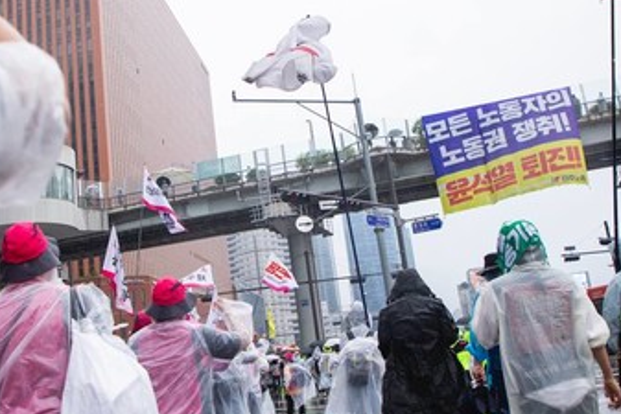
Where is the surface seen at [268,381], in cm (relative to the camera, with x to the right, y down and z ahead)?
(-102, 410, 1601)

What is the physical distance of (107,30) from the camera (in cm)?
6593

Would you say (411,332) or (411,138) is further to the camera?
(411,138)

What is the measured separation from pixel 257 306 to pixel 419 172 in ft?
59.7

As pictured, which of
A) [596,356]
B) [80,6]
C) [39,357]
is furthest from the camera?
[80,6]

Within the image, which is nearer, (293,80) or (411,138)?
(293,80)

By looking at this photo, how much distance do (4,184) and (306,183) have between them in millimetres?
30509

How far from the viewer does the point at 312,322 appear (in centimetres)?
3255

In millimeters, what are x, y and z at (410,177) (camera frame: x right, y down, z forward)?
(4445, -1358, 30717)

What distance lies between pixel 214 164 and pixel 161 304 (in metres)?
28.2

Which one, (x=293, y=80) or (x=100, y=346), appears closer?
(x=100, y=346)

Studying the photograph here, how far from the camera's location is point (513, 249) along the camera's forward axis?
4583mm

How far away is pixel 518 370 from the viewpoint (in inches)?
169

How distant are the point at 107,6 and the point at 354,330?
214ft

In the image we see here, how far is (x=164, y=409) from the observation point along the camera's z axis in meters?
4.63

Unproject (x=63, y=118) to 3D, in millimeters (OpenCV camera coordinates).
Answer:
(-468, -168, 1242)

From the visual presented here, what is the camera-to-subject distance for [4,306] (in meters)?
3.63

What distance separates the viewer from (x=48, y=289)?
12.0 feet

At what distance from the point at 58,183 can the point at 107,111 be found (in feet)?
106

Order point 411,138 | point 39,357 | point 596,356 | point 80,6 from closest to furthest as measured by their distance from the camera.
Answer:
point 39,357 → point 596,356 → point 411,138 → point 80,6

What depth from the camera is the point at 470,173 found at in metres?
14.5

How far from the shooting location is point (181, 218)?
1312 inches

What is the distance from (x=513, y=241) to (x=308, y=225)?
11685mm
